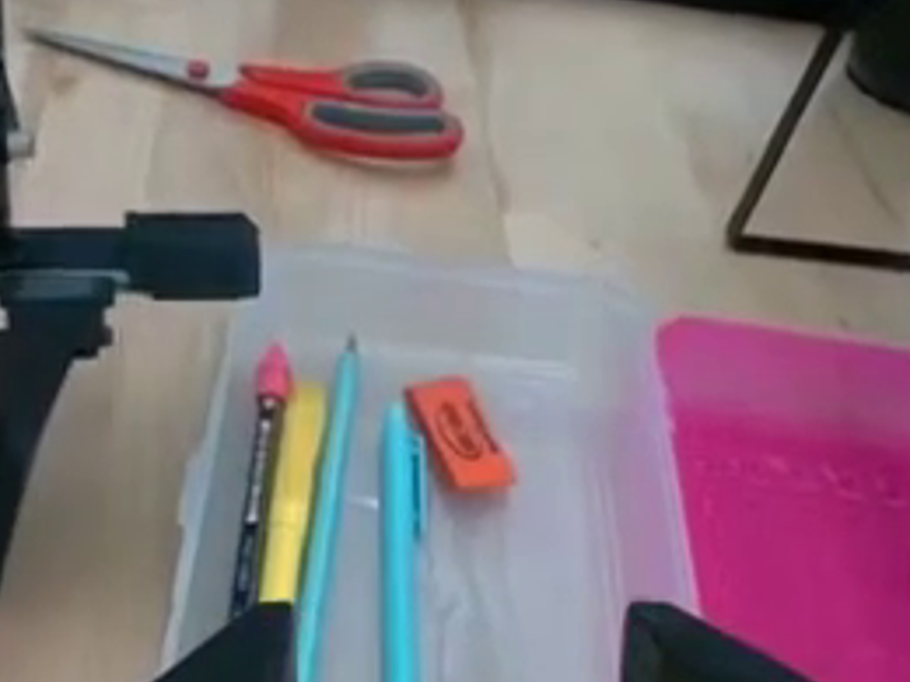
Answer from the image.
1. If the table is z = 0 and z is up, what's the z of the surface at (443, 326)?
1.5 cm
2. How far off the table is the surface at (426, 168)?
0.0 cm
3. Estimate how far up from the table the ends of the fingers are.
17.5 cm
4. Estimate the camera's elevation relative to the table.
26.6 cm
